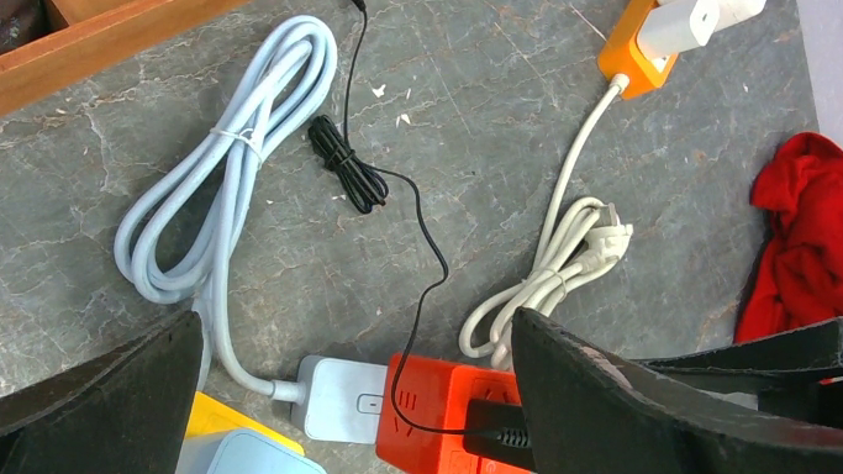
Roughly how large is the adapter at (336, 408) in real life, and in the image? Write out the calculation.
True size: about 4.3 cm
Opposite edges: (332, 440), (344, 360)
Size in the image = sqrt((344 - 332)^2 + (440 - 360)^2) = 81 px
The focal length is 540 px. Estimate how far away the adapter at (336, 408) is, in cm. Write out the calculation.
Depth = focal length * true size / size in the image = 540 * 4.3 / 81 = 28.7 cm
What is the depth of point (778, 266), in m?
0.533
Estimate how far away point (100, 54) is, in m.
0.251
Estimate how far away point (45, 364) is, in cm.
25.0
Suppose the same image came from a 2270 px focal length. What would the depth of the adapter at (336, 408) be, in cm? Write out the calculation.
Depth = focal length * true size / size in the image = 2270 * 4.3 / 81 = 120.5 cm
